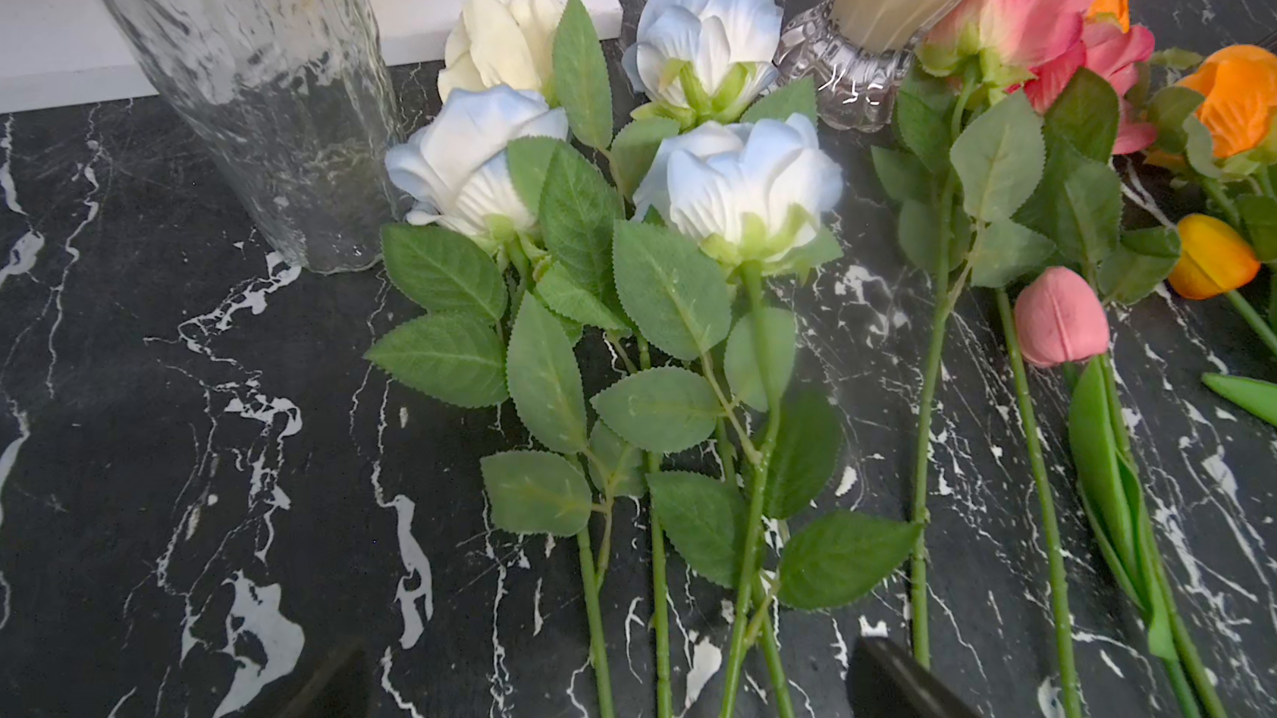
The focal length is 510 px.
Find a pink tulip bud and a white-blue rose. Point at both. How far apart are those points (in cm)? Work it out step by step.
Pink tulip bud: at (1061, 318), depth ~ 24.2 cm
White-blue rose: at (742, 186), depth ~ 19.6 cm
Gap in the image plane ~ 16.9 cm
Depth gap = 24.2 - 19.6 = 4.6 cm
Straight-line distance = sqrt(gap in the image plane**2 + depth gap**2) = sqrt(16.9**2 + 4.6**2) = 17.5 cm
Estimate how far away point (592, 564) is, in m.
0.198
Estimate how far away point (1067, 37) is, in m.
0.253
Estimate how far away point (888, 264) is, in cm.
28.0
